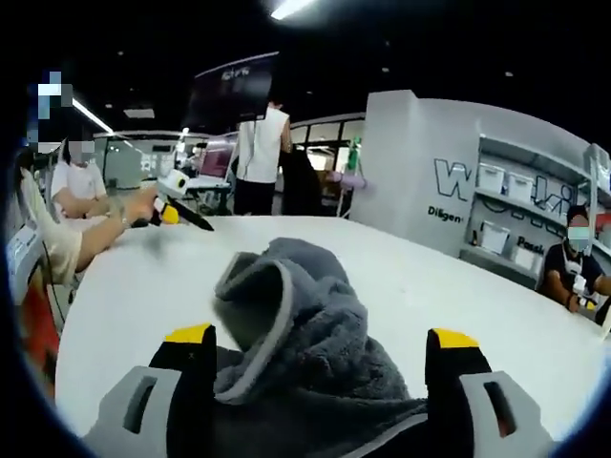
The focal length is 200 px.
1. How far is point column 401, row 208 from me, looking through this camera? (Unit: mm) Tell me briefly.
Depth: 2561 millimetres.
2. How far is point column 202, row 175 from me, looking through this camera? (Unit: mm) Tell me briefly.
Depth: 921 millimetres.
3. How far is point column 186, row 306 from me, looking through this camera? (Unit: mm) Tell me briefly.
Depth: 229 millimetres.
